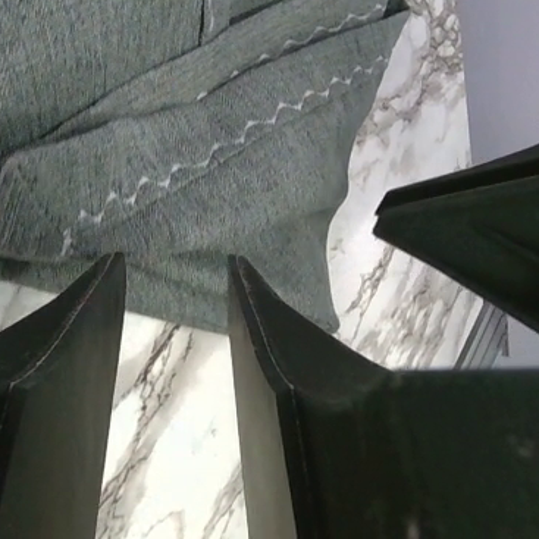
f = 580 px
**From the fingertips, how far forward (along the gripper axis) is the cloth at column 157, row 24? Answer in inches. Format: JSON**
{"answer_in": 3.1}

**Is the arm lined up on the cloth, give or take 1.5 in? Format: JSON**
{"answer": true}

